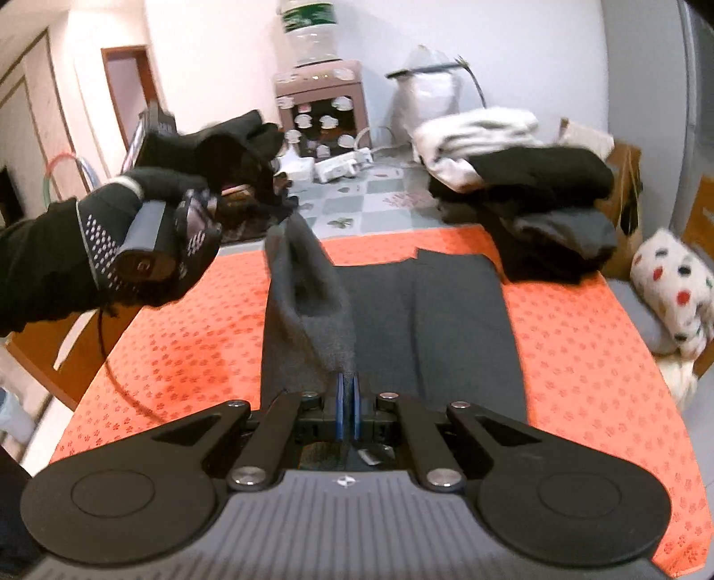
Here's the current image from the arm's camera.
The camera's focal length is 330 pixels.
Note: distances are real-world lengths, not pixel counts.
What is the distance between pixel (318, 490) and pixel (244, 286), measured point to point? 51.4 centimetres
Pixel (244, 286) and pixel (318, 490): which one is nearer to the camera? pixel (318, 490)
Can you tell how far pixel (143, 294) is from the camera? 18.4 centimetres
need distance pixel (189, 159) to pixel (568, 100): 142.5 centimetres
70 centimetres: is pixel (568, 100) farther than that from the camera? yep
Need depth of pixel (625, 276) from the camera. 74.3 centimetres
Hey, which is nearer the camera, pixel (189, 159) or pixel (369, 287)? pixel (189, 159)
